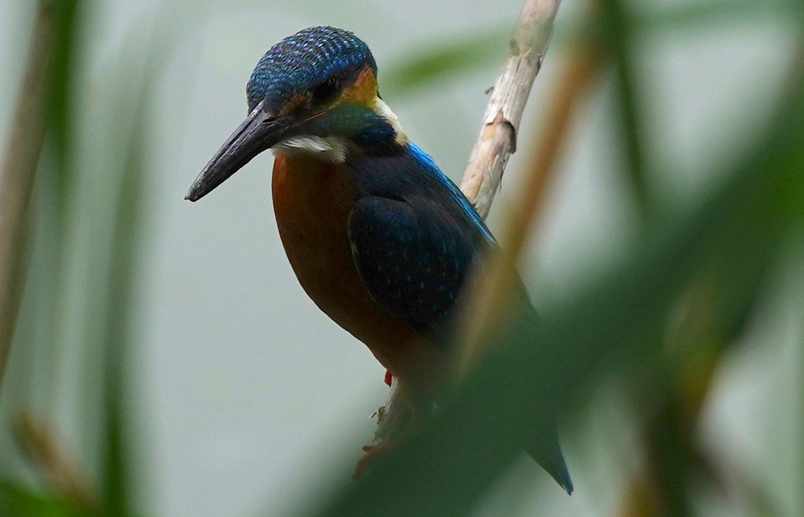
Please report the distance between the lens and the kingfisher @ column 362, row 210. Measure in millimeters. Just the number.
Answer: 383
